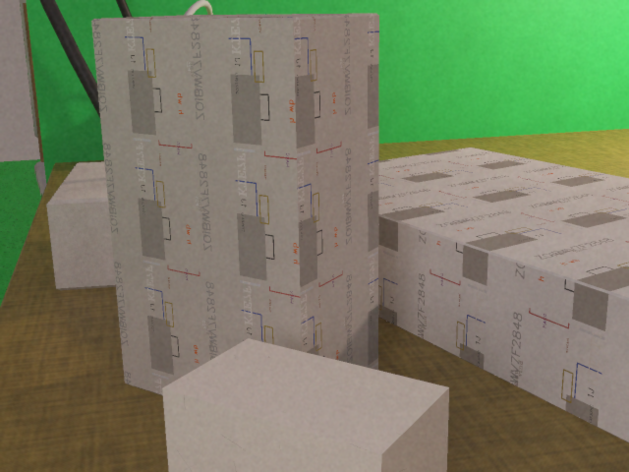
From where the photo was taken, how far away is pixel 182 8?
878 millimetres

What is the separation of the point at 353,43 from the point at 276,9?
24.42 inches

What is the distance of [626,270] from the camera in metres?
0.33

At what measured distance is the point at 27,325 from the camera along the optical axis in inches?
17.30

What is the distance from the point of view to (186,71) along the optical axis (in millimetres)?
305

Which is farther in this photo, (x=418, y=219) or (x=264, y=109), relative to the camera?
(x=418, y=219)

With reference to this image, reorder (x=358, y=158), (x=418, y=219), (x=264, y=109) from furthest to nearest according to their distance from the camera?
(x=418, y=219) > (x=358, y=158) > (x=264, y=109)

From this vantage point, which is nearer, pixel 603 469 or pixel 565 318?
pixel 603 469

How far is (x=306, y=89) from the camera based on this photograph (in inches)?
11.27

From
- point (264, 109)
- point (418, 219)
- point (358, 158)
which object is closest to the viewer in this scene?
point (264, 109)

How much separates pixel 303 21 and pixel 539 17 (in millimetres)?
768

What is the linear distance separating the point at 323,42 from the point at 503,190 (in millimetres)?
214

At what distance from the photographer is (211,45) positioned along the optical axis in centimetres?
29.6

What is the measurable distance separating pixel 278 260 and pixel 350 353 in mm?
62

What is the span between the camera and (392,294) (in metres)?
0.43

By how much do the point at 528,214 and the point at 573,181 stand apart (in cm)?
8.9

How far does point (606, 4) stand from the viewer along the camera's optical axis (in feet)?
3.24

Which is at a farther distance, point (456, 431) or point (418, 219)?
point (418, 219)

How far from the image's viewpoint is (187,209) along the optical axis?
12.68 inches

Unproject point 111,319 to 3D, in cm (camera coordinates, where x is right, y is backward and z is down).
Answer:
(-11.1, -44.7, 4.5)

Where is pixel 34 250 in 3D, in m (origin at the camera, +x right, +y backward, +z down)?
(-0.196, -0.575, 0.010)

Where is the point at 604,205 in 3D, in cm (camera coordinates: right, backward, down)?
(15.5, -43.6, -1.6)

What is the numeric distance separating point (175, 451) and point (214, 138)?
11.9 centimetres
